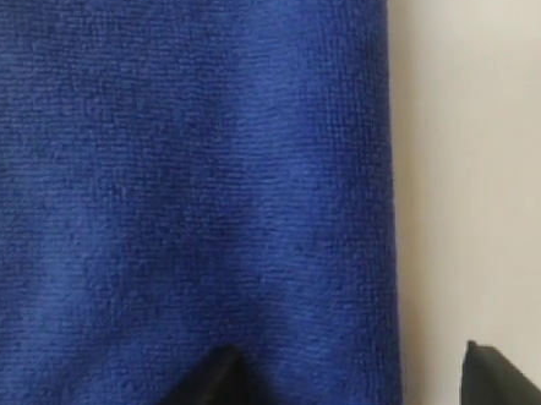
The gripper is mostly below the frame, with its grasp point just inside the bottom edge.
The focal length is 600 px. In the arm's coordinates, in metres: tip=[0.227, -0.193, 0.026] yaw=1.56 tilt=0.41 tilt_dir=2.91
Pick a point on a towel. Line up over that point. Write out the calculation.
Towel: pixel (173, 176)
Going straight down, the gripper lands at: (352, 389)
Error right in the image ≈ -0.036 m
Error up in the image ≈ 0.043 m
Image right, in the arm's axes = (cos(yaw), sin(yaw)) = (cos(1.56), sin(1.56)) = (0.011, 1.000)
Image up, in the arm's axes = (-sin(yaw), cos(yaw)) = (-1.000, 0.011)
Move = error right * image right + error up * image up = -0.036 * (0.011, 1.000) + 0.043 * (-1.000, 0.011) = (-0.043, -0.036) m
New position = tip + move = (0.227, -0.193) + (-0.043, -0.036) = (0.184, -0.229) m
Length of the move = sqrt((-0.043)^2 + (-0.036)^2) = 0.056 m
Already lined up (within 0.02 m)? 0.056 >= 0.02, so no
